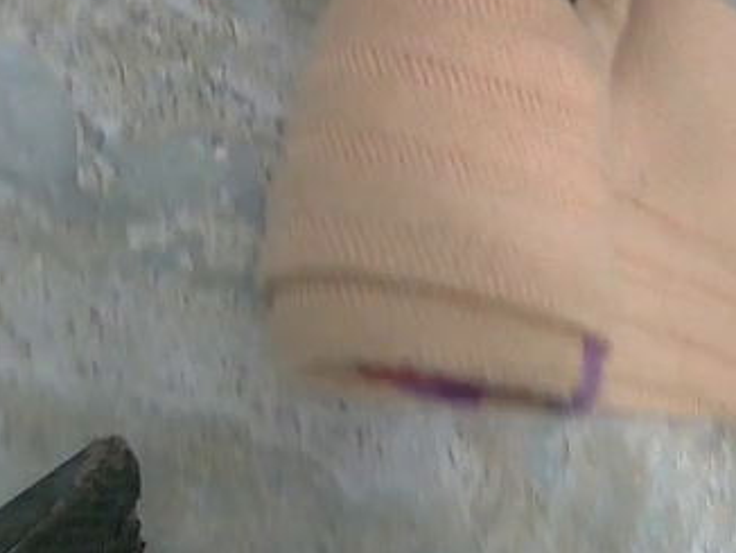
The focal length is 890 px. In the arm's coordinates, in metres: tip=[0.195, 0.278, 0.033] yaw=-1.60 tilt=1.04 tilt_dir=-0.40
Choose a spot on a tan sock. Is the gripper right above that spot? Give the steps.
Tan sock: pixel (461, 188)
Spot straight below the gripper: (329, 511)
Gap right in the image ~ -0.004 m
Gap up in the image ~ 0.030 m
Image right, in the arm's axes = (cos(yaw), sin(yaw)) = (cos(-1.60), sin(-1.60)) = (-0.029, -1.000)
Image up, in the arm's axes = (-sin(yaw), cos(yaw)) = (1.000, -0.029)
Move = gap right * image right + gap up * image up = -0.004 * (-0.029, -1.000) + 0.030 * (1.000, -0.029) = (0.030, 0.003) m
Goal = tip + move = (0.195, 0.278) + (0.030, 0.003) = (0.225, 0.281) m
Length of the move = sqrt(0.030**2 + 0.003**2) = 0.030 m
Lined up (within 0.02 m)? 0.030 >= 0.02, so no
